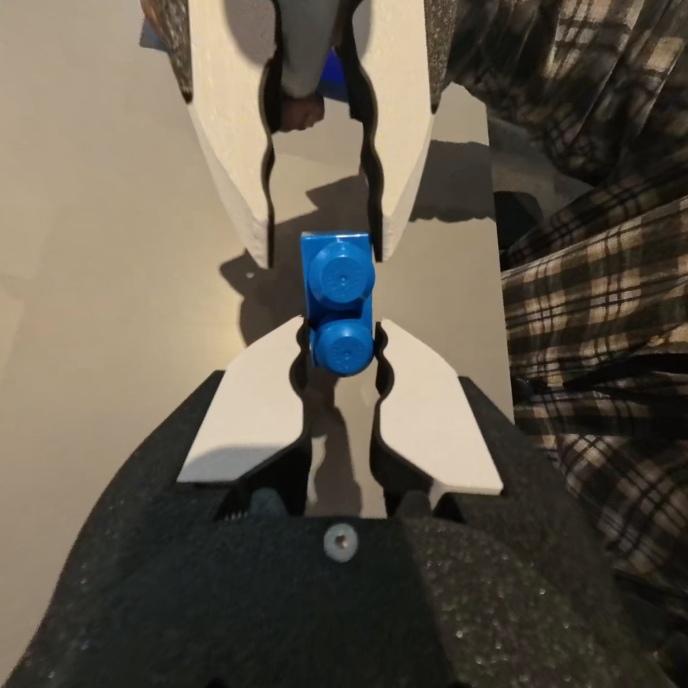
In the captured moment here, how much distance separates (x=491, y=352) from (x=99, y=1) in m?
0.59

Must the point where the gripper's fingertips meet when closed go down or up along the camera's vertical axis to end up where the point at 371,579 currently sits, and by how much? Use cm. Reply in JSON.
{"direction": "down", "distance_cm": 4.7}

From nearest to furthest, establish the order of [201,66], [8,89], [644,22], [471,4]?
1. [201,66]
2. [471,4]
3. [644,22]
4. [8,89]

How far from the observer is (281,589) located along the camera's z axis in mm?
44

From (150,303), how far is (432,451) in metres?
0.29

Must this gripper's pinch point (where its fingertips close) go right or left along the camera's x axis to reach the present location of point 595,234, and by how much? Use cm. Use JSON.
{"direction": "right", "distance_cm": 28.5}

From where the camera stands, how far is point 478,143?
409 millimetres

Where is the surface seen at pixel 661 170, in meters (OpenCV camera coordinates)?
(0.296, -0.162, 0.269)

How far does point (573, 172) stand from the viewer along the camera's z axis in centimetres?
32.0

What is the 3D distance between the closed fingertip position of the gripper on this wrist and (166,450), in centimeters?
9.3

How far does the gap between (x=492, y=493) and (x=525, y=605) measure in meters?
0.02

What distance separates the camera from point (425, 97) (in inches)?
4.17

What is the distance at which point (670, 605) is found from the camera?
0.24 metres

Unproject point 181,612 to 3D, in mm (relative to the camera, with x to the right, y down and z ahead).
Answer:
(-23, 39, 41)

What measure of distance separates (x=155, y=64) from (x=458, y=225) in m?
0.39

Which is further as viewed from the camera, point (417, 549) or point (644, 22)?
point (644, 22)

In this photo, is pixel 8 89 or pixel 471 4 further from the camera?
pixel 8 89

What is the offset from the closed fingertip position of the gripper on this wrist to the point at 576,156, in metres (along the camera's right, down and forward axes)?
(0.243, -0.185, 0.157)

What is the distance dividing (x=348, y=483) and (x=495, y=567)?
0.830 ft

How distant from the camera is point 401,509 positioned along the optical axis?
5.8 centimetres

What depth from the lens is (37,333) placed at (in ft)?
0.81

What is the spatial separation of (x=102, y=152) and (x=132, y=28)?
16.3 cm

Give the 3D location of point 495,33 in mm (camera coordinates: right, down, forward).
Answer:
(113, -231, 215)

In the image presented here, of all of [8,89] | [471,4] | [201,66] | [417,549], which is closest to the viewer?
[417,549]

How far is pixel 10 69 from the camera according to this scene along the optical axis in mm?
282

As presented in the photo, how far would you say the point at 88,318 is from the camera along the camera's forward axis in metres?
0.26

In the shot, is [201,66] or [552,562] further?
[201,66]
